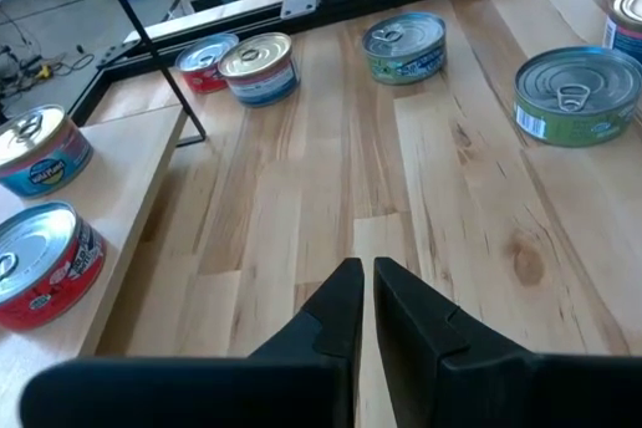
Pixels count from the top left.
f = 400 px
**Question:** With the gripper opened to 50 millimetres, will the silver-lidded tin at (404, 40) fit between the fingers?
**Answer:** no

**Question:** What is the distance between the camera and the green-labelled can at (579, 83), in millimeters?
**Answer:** The camera is 297 millimetres from the green-labelled can at (579, 83).

